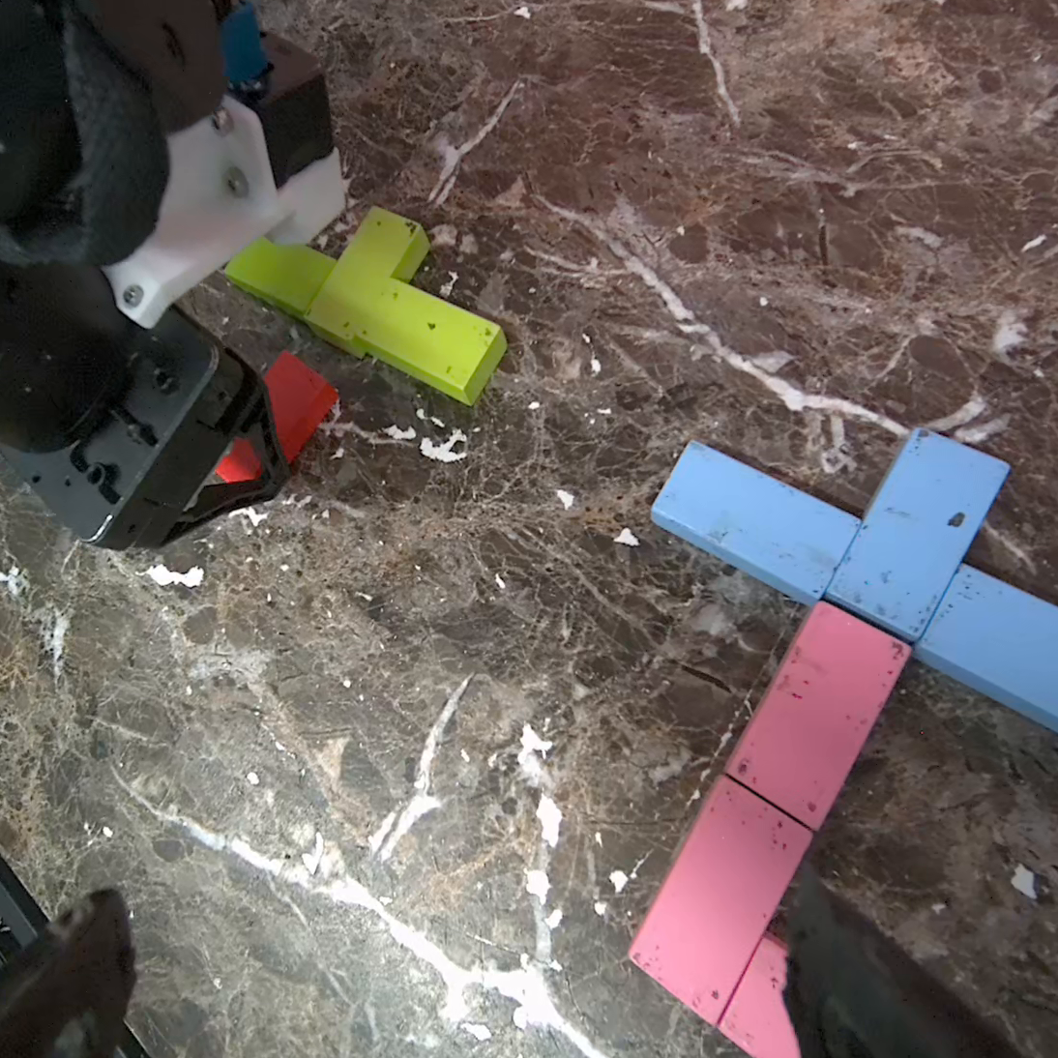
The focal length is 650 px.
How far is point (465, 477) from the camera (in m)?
0.272
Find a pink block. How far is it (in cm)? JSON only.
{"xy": [801, 744], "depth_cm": 20.1}
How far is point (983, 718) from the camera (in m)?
0.202
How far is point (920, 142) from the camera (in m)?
0.253
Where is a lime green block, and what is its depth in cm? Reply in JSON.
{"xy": [279, 273], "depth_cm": 31.2}
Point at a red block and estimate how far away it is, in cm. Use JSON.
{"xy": [304, 397], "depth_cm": 29.0}
